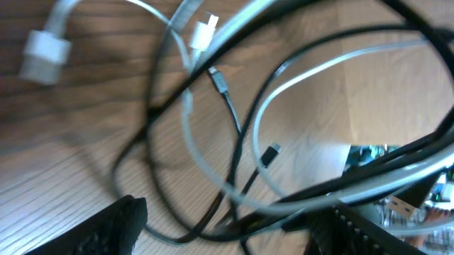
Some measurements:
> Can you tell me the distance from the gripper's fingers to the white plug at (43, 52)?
The white plug at (43, 52) lies roughly 12.7 cm from the fingertips.
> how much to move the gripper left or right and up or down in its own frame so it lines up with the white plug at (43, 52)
The in-plane displacement from the gripper axis to the white plug at (43, 52) amounts to 10.0 cm to the left and 5.4 cm up.
